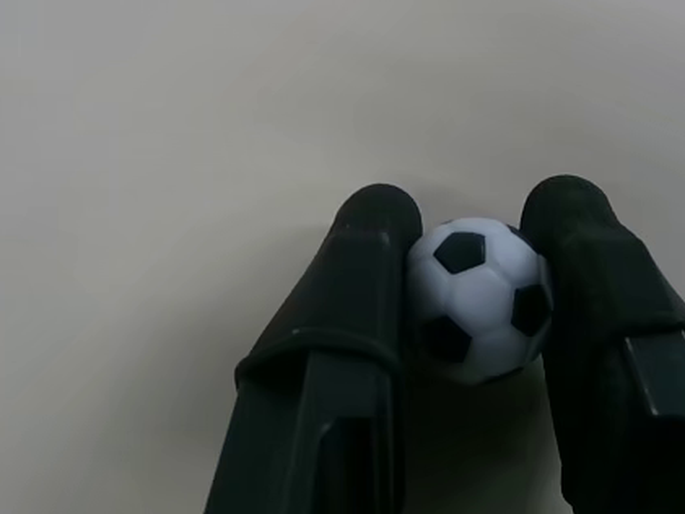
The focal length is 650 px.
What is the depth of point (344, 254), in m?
0.073
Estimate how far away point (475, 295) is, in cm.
7.6
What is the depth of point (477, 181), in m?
0.113
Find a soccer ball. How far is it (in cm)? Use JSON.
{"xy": [479, 298], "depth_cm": 7.6}
